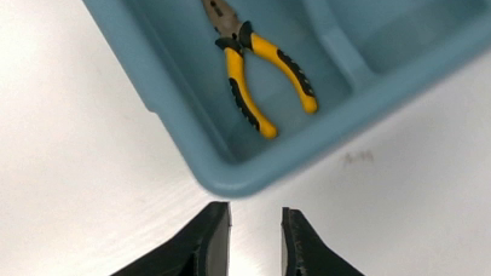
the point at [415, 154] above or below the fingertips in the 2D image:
Above.
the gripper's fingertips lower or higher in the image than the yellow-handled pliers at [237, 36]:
Lower.
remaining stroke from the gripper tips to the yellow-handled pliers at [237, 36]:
24.5 cm.
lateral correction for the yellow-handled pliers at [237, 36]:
Left.
